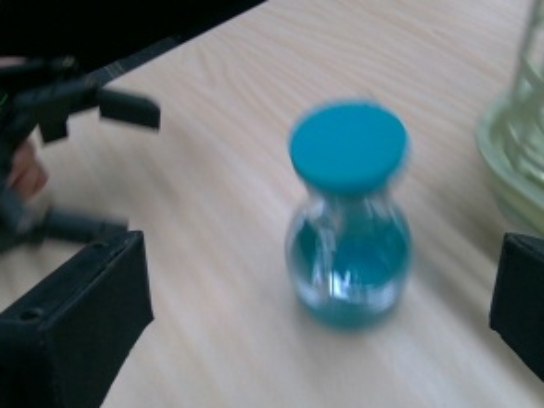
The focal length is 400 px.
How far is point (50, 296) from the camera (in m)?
0.067
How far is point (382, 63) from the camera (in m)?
0.344
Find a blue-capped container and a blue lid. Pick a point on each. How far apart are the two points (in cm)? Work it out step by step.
Blue-capped container: pixel (347, 235), depth ≈ 17.0 cm
Blue lid: pixel (351, 141), depth ≈ 14.4 cm
Difference across the image ≈ 3.5 cm
Depth difference = 17.0 − 14.4 = 2.6 cm
Straight-line distance = √(difference across the image² + depth difference²) = √(3.5² + 2.6²) = 4.4 cm
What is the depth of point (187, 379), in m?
0.223
